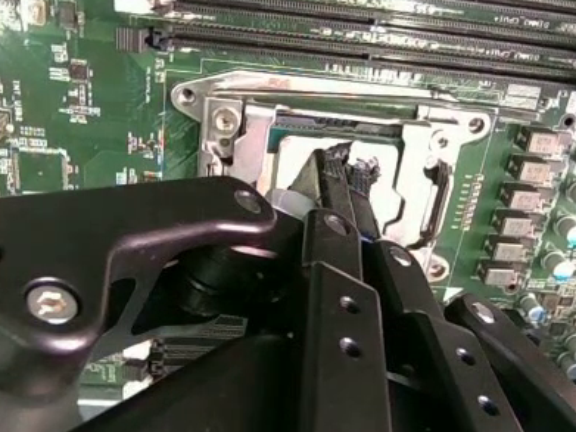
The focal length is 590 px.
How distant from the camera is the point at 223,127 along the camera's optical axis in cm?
17.9

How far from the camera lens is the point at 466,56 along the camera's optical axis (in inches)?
7.08

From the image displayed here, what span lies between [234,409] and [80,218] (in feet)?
0.12

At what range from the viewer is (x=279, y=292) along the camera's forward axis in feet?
0.38

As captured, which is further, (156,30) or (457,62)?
(457,62)

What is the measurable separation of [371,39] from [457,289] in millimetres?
101

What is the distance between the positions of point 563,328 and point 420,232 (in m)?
0.08

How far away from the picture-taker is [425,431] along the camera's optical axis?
0.281 feet

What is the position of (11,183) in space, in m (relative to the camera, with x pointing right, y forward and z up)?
(-0.090, 0.189, 0.011)

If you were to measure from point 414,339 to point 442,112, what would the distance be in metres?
0.10

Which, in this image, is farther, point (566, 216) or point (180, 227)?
point (566, 216)

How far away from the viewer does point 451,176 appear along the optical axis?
19.2 cm

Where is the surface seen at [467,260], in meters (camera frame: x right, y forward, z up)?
(0.066, 0.216, -0.016)

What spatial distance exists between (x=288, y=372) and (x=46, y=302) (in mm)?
35

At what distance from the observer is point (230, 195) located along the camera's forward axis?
0.11 m

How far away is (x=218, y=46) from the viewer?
173mm

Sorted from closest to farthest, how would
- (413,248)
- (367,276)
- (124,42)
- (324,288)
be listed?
(324,288) → (367,276) → (124,42) → (413,248)

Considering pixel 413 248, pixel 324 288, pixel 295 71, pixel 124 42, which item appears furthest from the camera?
pixel 413 248

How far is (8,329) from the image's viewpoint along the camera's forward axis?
67mm

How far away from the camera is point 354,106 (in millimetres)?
184

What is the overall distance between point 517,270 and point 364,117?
8.6 cm

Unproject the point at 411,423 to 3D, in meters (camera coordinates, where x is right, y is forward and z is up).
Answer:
(0.018, 0.086, -0.031)

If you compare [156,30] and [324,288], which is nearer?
[324,288]
